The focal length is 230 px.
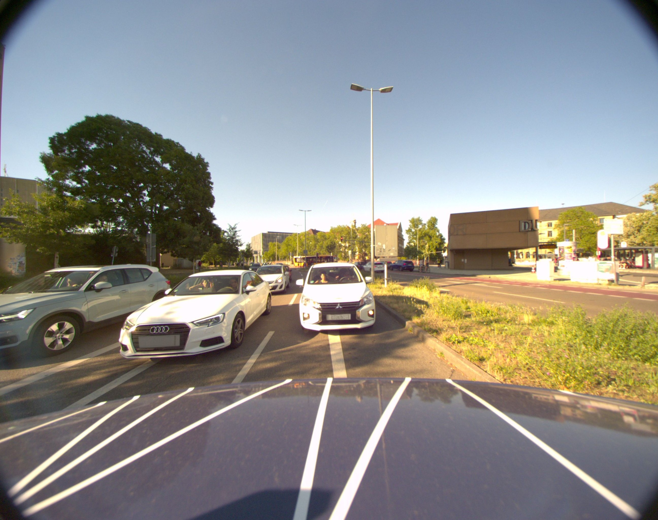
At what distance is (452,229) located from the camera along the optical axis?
30588mm

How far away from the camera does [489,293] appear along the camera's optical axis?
36.9ft

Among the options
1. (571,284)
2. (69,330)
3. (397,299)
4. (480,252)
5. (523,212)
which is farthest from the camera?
(480,252)

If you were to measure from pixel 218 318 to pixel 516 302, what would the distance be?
10.3m

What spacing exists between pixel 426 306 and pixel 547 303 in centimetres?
475

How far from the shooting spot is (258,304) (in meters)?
5.84

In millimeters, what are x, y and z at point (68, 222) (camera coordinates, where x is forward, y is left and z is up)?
(9834, 11133, 1714)

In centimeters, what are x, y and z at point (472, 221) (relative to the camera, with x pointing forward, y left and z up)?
(2961, -1826, 523)

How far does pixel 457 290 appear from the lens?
12627 mm

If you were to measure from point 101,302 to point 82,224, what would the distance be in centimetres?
838

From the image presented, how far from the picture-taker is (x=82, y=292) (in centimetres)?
484

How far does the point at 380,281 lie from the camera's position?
16.1 meters

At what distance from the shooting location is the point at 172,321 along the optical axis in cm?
368

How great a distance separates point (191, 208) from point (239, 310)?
2947 cm

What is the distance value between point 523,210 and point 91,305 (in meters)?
36.5

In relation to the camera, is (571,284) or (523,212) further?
(523,212)

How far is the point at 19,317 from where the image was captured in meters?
3.80

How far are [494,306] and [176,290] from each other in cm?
967

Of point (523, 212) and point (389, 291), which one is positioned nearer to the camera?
point (389, 291)

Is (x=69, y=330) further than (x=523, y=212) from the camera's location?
No

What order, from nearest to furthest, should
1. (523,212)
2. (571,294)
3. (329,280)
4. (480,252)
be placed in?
(329,280) → (571,294) → (523,212) → (480,252)

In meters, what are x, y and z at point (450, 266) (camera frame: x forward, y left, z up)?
(33.86, -17.58, -0.60)

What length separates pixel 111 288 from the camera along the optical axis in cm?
568
